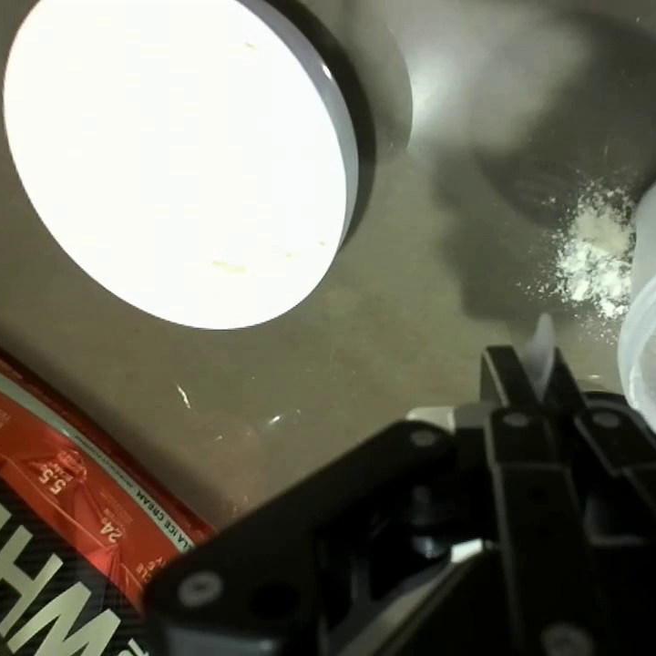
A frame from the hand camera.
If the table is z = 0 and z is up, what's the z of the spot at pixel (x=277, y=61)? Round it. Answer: 0.07 metres
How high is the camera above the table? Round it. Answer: 0.33 metres
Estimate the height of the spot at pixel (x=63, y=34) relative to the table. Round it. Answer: 0.07 metres
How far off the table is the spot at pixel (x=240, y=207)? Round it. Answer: 0.06 metres
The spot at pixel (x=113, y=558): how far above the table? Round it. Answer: 0.07 metres
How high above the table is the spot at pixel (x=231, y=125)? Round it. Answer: 0.06 metres
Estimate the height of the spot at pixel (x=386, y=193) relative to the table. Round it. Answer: 0.00 metres
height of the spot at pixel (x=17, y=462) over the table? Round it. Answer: 0.07 metres
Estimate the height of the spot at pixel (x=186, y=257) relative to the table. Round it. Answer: 0.06 metres
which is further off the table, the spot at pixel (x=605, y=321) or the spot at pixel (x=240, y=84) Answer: the spot at pixel (x=240, y=84)
